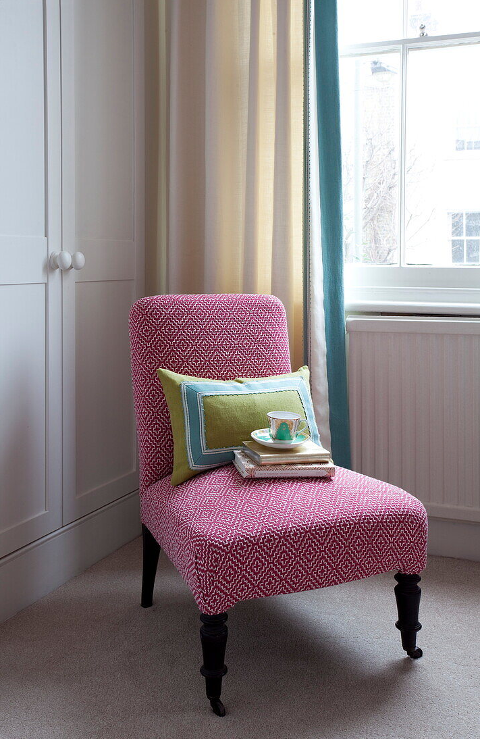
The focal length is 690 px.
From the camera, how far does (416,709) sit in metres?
1.51

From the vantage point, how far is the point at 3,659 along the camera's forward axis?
5.57 feet

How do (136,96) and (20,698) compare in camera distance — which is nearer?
(20,698)

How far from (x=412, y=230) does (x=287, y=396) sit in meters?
0.90

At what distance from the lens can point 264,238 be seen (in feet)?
7.82

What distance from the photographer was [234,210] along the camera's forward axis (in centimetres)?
241

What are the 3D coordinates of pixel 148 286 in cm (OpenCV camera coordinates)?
(-34, -30, 252)

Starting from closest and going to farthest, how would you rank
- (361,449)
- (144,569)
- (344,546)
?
(344,546) < (144,569) < (361,449)

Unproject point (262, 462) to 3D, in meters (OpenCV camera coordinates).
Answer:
(0.05, 0.23, 1.68)

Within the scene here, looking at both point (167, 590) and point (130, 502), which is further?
point (130, 502)

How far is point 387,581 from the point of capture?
6.99ft

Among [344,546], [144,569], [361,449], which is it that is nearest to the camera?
[344,546]

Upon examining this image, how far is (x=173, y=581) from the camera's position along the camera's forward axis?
2.13m

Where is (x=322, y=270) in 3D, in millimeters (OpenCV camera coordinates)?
(276, -332, 2305)

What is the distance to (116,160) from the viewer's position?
2.29 m

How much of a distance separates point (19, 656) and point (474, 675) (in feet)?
3.63

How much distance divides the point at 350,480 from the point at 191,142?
137 cm

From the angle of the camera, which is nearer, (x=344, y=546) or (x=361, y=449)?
(x=344, y=546)

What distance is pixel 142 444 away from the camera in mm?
1909

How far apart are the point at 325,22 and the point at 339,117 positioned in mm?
302

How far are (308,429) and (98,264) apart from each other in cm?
89

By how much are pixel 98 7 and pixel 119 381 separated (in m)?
1.19

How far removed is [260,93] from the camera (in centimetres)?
231
